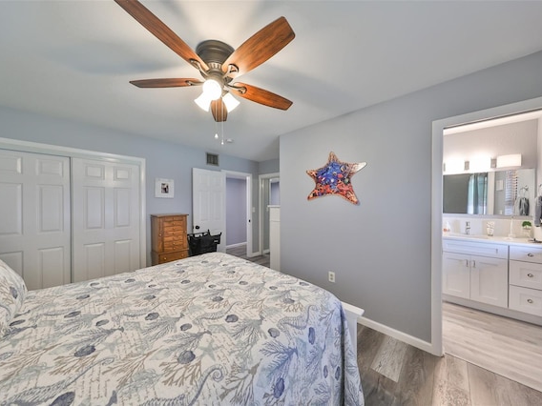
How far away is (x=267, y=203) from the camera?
4.90 meters

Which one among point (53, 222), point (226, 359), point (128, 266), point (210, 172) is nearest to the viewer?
point (226, 359)

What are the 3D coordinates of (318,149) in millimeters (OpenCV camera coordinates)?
(589, -682, 2564)

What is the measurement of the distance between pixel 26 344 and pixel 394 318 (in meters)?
2.56

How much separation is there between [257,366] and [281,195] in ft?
7.73

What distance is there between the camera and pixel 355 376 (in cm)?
117

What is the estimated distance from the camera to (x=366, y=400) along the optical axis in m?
1.37

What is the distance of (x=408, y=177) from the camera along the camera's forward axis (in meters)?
1.93

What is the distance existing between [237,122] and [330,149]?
1.20 meters

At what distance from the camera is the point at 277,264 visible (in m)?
3.27

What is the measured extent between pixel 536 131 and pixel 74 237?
5682mm

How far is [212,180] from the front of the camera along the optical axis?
12.4ft

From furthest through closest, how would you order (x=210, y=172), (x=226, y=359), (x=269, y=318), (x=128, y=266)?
(x=210, y=172), (x=128, y=266), (x=269, y=318), (x=226, y=359)

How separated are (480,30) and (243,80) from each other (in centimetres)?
153

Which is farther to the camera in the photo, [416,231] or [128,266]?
[128,266]

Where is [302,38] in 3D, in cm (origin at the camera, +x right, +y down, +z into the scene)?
(19, -101, 124)

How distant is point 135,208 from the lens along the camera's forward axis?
288 centimetres

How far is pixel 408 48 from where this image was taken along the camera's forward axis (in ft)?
4.41

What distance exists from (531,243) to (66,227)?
17.3ft

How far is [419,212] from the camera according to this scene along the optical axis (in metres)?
1.87

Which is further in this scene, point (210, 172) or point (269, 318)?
point (210, 172)

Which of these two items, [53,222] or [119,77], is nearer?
[119,77]

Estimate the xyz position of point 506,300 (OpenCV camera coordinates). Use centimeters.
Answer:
(256, 107, 229)
